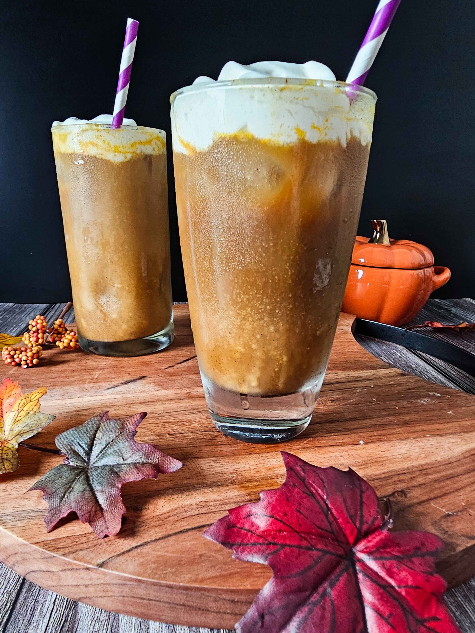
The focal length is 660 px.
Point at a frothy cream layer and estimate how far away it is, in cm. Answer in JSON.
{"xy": [270, 112], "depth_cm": 26.4}
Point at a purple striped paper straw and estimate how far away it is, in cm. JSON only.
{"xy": [125, 72], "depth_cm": 37.3}
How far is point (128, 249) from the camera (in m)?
0.405
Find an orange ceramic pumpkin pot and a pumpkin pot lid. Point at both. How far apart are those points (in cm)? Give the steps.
Orange ceramic pumpkin pot: at (391, 278), depth ≈ 53.1 cm
Pumpkin pot lid: at (389, 251), depth ≈ 53.4 cm
Difference in the image plane ≈ 2.2 cm
Depth difference = 53.4 - 53.1 = 0.3 cm
Distance = √(difference in the image plane² + depth difference²) = √(2.2² + 0.3²) = 2.2 cm
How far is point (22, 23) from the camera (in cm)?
58.7
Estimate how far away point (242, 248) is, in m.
0.283
